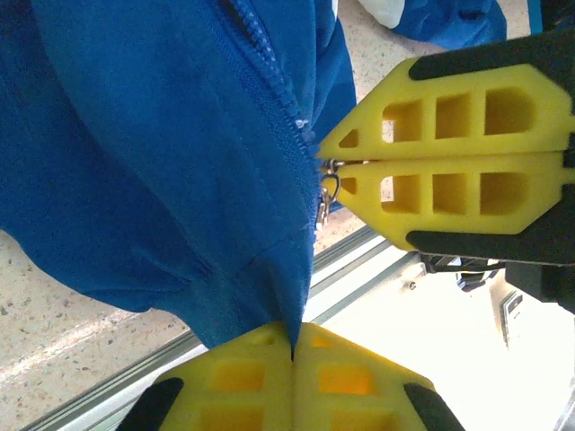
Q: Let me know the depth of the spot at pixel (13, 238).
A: 7.1 inches
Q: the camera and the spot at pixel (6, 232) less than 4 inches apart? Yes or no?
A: no
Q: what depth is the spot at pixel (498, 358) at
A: 20.7 inches
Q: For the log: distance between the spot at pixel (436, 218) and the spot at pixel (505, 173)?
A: 0.8 inches
